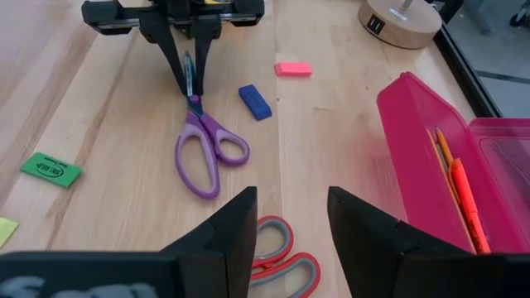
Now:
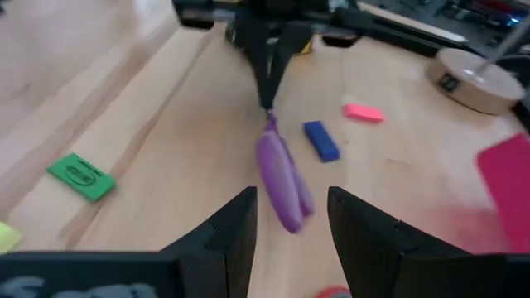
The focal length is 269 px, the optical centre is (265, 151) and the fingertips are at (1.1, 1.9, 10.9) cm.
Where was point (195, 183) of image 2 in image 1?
[148, 160]
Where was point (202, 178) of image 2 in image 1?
[153, 155]
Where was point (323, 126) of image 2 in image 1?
[256, 88]
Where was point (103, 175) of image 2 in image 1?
[69, 166]
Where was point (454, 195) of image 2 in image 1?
[370, 130]
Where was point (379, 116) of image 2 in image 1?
[308, 69]
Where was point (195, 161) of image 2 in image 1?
[146, 141]
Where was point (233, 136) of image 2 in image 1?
[176, 114]
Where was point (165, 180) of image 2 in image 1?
[122, 161]
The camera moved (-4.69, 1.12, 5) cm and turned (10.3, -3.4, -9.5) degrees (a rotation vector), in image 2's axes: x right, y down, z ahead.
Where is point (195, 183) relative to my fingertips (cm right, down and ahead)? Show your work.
Match in image 1: (148, 160)
Lens distortion: small
Corrected for the turn = (148, 160) rotated by (-10.3, 3.4, 9.5) degrees = (161, 190)
Shift in x = 161 - 195 = -34 px
Pixels from centre = 161 - 265 = -104 px
Depth = (focal length × move right - pixels from centre × move ahead) / shift = (269 × (-4.69) - (-104) × 5) / (-34) = (-1261.61 - (-520)) / (-34) = -741.61 / (-34) = 21.8 cm
Right of the camera = (x - centre x) × depth / focal length = (195 - 265) × 21.8 / 269 = -5.7 cm
Down from the camera = (y - centre y) × depth / focal length = (183 - 151) × 21.8 / 269 = 2.6 cm
Offset = (right, down, depth) - fingertips = (-5.7, 2.6, 21.8) - (1.1, 1.9, 10.9) = (-6.8, 0.7, 10.9) cm
Is that point where the fingertips would close? no
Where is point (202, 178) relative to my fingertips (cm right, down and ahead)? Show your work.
Match in image 1: (153, 155)
Lens distortion: small
Corrected for the turn = (153, 155) rotated by (-10.3, 3.4, 9.5) degrees = (167, 186)
Shift in x = 167 - 202 = -35 px
Pixels from centre = 167 - 265 = -98 px
Depth = (focal length × move right - pixels from centre × move ahead) / shift = (269 × (-4.69) - (-98) × 5) / (-35) = (-1261.61 - (-490)) / (-35) = -771.61 / (-35) = 22.0 cm
Right of the camera = (x - centre x) × depth / focal length = (202 - 265) × 22.0 / 269 = -5.2 cm
Down from the camera = (y - centre y) × depth / focal length = (178 - 151) × 22.0 / 269 = 2.2 cm
Offset = (right, down, depth) - fingertips = (-5.2, 2.2, 22.0) - (1.1, 1.9, 10.9) = (-6.3, 0.3, 11.1) cm
Is that point where the fingertips would close? no
